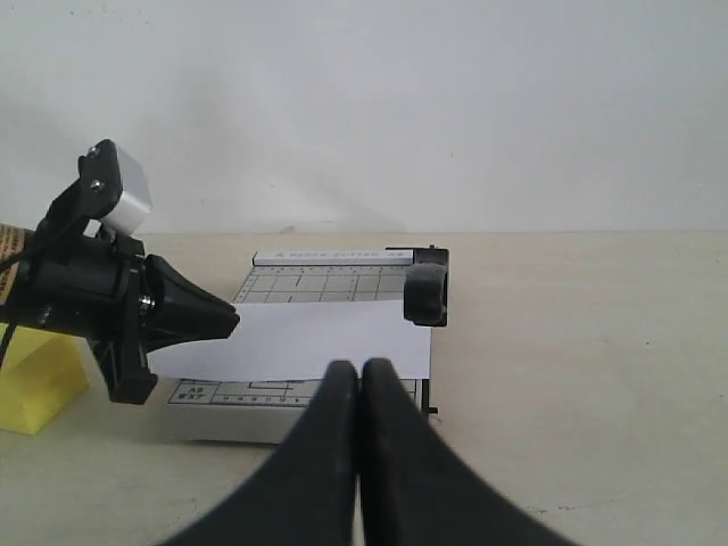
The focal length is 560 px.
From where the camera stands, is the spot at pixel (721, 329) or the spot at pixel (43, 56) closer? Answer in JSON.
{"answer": "spot at pixel (721, 329)"}
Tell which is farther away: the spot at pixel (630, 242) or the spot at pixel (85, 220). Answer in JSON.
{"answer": "spot at pixel (630, 242)"}
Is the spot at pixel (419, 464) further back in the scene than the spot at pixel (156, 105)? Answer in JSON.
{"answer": false}
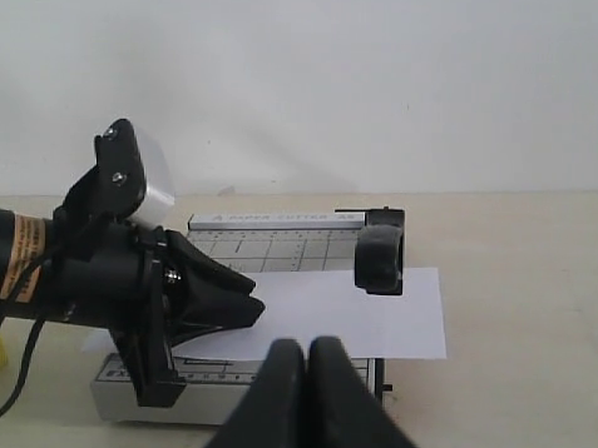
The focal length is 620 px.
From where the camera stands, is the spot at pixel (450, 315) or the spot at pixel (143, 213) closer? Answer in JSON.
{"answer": "spot at pixel (143, 213)"}
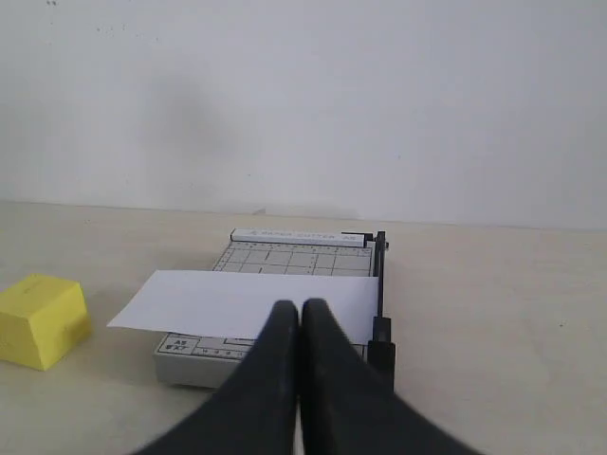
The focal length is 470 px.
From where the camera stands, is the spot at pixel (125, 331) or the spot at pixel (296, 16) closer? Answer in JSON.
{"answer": "spot at pixel (125, 331)"}
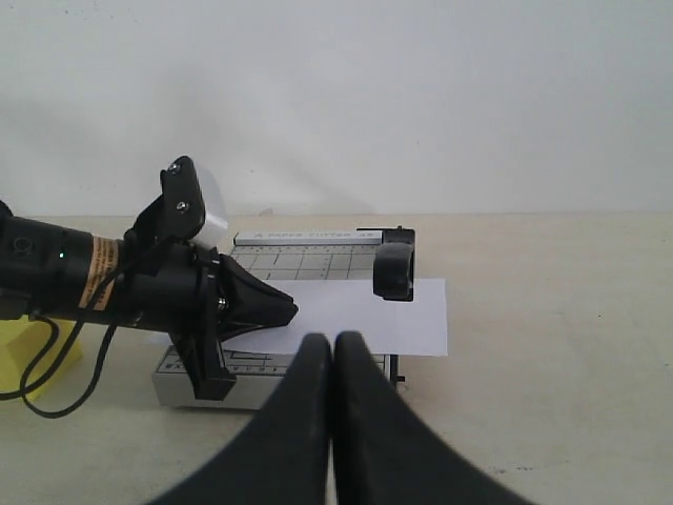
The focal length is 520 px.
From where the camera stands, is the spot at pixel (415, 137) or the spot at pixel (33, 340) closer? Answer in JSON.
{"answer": "spot at pixel (33, 340)"}
